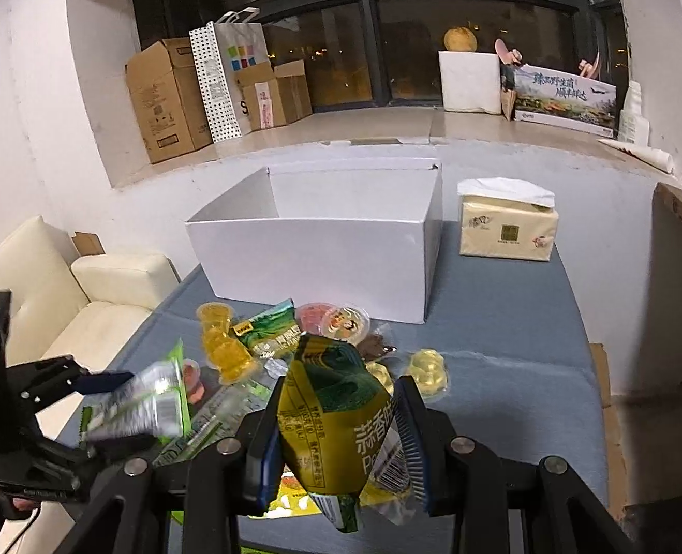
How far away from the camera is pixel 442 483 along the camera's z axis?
6.1 centimetres

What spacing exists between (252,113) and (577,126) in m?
0.901

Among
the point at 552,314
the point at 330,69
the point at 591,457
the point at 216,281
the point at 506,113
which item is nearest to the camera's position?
the point at 591,457

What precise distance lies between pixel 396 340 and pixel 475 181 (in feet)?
0.716

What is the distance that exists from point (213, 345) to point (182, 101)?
78.6 cm

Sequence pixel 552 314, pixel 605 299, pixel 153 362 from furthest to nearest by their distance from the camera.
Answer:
1. pixel 605 299
2. pixel 153 362
3. pixel 552 314

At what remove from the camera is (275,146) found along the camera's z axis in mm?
584

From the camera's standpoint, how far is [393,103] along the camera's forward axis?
932 mm

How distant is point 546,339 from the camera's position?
0.272m

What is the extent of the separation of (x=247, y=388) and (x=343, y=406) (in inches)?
8.29

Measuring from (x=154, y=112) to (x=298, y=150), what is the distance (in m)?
0.600

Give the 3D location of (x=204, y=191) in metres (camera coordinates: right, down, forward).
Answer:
(-0.316, -0.204, 0.678)

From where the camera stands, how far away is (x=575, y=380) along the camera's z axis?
0.736 feet

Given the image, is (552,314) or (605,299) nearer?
(552,314)

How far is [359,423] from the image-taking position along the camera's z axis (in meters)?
0.080

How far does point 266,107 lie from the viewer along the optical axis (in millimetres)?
824

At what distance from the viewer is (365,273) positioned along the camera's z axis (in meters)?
0.302

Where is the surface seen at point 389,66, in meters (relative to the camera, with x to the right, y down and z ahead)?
(0.154, -0.690, 0.868)

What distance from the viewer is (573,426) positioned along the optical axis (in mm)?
191

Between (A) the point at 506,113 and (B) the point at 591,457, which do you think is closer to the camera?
(B) the point at 591,457

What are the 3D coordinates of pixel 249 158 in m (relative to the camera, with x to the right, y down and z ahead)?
(-0.184, -0.243, 0.599)

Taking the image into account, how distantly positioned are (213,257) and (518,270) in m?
0.382

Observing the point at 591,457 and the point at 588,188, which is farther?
the point at 588,188
